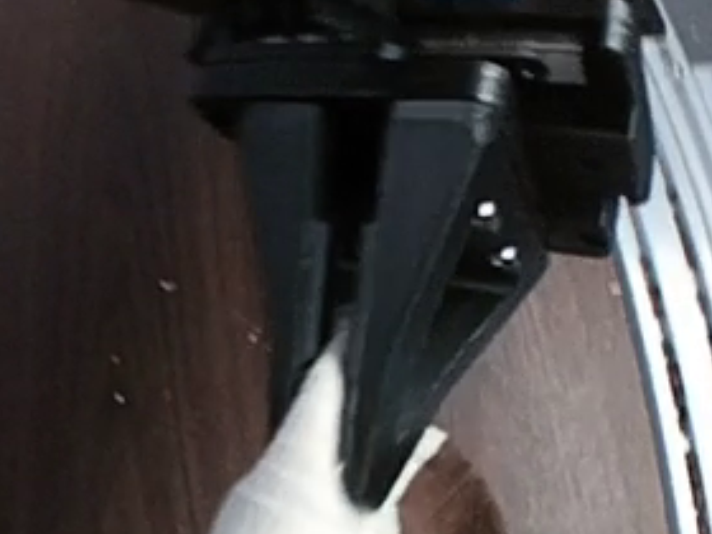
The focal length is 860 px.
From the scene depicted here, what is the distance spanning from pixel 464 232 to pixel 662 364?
0.319 metres

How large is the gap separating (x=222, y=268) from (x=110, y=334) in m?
0.070

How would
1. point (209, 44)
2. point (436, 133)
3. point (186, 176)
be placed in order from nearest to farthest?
point (436, 133) → point (209, 44) → point (186, 176)

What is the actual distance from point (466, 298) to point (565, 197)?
33 millimetres

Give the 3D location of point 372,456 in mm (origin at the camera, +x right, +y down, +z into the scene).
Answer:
(4, 36, 163)

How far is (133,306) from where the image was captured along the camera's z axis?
446 millimetres

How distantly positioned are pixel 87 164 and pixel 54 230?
0.154 ft

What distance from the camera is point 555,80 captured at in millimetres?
166

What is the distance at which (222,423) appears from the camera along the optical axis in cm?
41.9

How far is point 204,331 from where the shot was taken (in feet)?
1.446

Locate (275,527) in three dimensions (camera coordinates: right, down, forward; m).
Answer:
(-0.014, 0.048, 0.152)

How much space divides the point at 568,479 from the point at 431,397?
10.24 inches

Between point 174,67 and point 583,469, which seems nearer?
point 583,469

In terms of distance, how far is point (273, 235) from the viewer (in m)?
0.175

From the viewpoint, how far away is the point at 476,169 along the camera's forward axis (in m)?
0.158

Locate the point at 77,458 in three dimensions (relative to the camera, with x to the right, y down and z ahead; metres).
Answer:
(-0.140, 0.096, 0.408)

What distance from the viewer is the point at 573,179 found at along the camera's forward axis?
18.9cm

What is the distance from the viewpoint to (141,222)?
469 millimetres

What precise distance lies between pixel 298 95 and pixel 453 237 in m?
0.044

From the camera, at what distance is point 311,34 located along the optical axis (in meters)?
0.178

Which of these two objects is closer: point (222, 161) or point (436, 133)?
point (436, 133)

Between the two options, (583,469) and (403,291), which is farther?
(583,469)

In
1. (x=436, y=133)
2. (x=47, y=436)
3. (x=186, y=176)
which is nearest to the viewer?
(x=436, y=133)
